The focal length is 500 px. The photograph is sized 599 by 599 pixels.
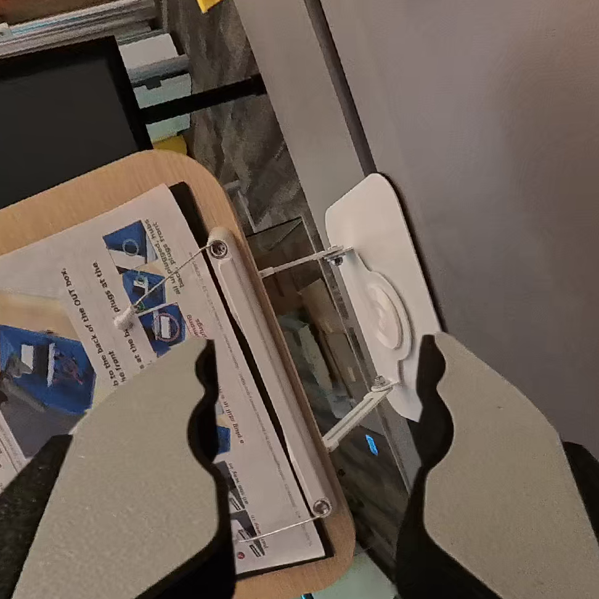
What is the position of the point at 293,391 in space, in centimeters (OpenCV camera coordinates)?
(-0.3, 6.5, 33.5)

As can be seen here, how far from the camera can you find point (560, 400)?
0.277 meters

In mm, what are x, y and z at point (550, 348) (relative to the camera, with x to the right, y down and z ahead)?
(143, 29, 273)

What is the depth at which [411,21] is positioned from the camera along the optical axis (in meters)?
0.302

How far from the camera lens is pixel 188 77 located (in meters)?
4.243

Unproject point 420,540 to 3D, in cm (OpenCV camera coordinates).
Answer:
(1.8, 3.5, 6.7)

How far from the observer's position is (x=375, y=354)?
1.692ft

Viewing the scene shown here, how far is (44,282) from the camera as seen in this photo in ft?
1.169

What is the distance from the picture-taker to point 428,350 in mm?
119

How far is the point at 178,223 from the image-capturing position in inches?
13.11

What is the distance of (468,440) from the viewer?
0.087 meters

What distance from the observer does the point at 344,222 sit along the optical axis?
1.581 ft
